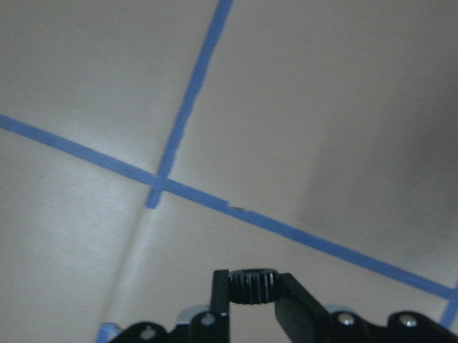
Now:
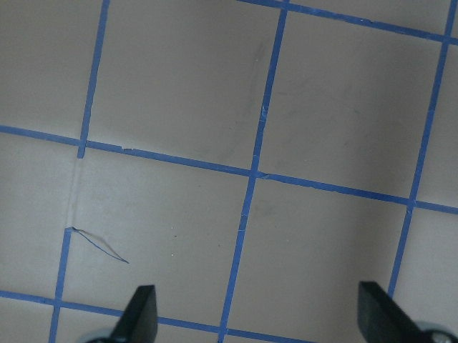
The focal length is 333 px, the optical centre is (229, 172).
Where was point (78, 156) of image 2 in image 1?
[146, 204]
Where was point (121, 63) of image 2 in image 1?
[262, 49]
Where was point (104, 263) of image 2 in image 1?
out of view
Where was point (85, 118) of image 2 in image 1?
[173, 139]
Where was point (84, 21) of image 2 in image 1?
out of view
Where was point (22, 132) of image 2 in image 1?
[55, 141]
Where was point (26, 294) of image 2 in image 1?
out of view
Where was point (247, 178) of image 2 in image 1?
[441, 301]
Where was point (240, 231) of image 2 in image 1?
out of view
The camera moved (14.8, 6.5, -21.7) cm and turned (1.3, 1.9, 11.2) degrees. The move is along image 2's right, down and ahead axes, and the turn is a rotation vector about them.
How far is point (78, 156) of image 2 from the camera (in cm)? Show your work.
Match in image 1: (146, 204)
Lens distortion: small
Corrected for the turn = (146, 204) rotated by (-1.3, -1.9, -11.2) degrees = (143, 229)
Disparity in y = 229 − 156 = 73 px
Pixels from centre = 229 − 172 = 57 px
Depth = (focal length × move down − pixels from centre × move ahead) ÷ disparity = (333 × 6.5 − 57 × (-21.7)) ÷ 73 = (2164.5 − (-1236.9)) ÷ 73 = 3401.4 ÷ 73 = 46.6 cm
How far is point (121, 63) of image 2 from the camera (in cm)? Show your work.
Match in image 1: (262, 49)
Lens distortion: small
Corrected for the turn = (262, 49) rotated by (-1.3, -1.9, -11.2) degrees = (227, 55)
Disparity in x = 227 − 121 = 106 px
Pixels from centre = 227 − 229 = -2 px
Depth = (focal length × move right − pixels from centre × move ahead) ÷ disparity = (333 × 14.8 − (-2) × (-21.7)) ÷ 106 = (4928.4 − 43.4) ÷ 106 = 4885 ÷ 106 = 46.1 cm
